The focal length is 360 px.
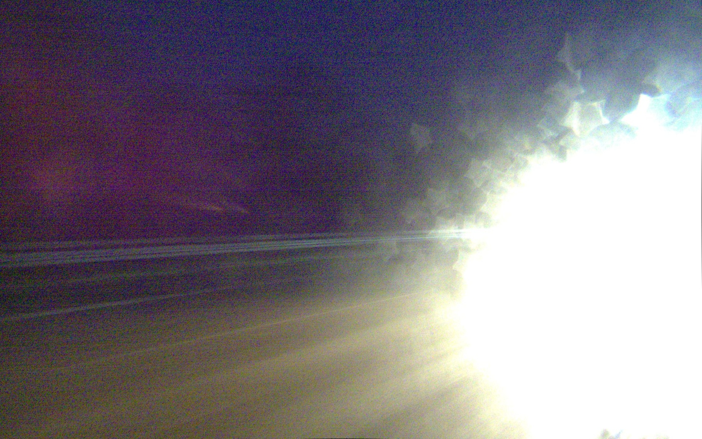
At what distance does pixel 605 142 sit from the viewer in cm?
3826

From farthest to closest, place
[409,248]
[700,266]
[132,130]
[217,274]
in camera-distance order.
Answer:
1. [409,248]
2. [132,130]
3. [700,266]
4. [217,274]

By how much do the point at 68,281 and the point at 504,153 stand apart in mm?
30361

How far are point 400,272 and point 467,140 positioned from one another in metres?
22.4

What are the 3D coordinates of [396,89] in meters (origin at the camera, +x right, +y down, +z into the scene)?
(0.15, -0.36, 1.09)

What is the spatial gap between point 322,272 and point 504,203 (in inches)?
1143

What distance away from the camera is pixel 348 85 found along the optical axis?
1.00m

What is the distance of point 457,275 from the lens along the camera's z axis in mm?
9520

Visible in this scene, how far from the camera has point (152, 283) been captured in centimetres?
939

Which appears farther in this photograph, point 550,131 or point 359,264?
point 550,131

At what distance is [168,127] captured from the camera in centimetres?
1529

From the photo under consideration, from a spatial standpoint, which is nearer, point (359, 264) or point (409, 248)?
point (359, 264)

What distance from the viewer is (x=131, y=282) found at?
9.70 m

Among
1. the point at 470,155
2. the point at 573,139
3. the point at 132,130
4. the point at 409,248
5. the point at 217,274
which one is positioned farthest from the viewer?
the point at 573,139

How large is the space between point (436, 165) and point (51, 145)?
27.0 metres

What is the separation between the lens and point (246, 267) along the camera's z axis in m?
11.3

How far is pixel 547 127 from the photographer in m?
42.2

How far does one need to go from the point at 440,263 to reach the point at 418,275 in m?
2.71

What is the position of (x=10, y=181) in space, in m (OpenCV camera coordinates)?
(-11.47, -1.11, 12.38)

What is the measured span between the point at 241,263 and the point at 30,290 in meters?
4.95

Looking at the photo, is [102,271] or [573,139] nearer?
[102,271]

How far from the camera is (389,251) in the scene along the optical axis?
15.9 m

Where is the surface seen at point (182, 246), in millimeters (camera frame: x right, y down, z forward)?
(-4791, 885, 10597)
